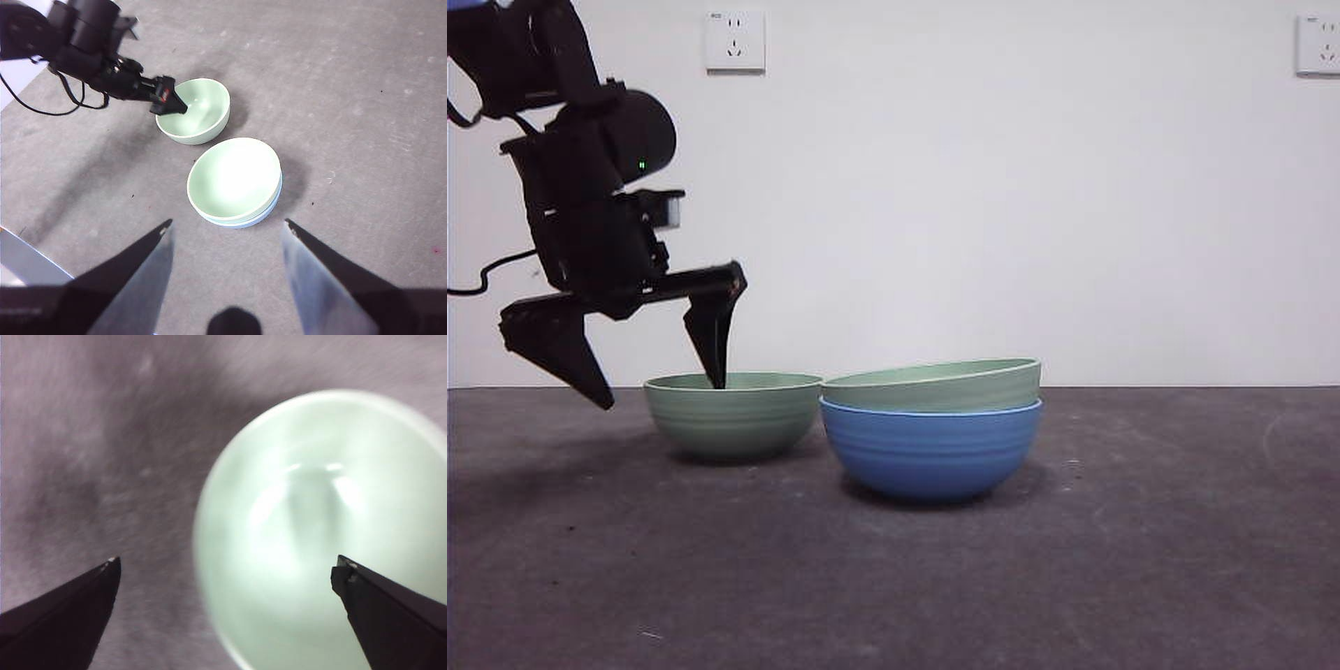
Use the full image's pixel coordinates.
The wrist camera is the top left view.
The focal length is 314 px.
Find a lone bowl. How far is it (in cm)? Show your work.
Pixel: (193, 112)
Edge pixels: (177, 142), (218, 80)
Apparent size = √((218 - 177)² + (142 - 80)²) = 74 px
Physical size ≈ 13.5 cm
Depth = focal length · physical size / apparent size = 314 · 13.5 / 74 = 57.3 cm
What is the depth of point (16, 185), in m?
0.620
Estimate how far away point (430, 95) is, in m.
0.503
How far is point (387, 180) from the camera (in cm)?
44.8
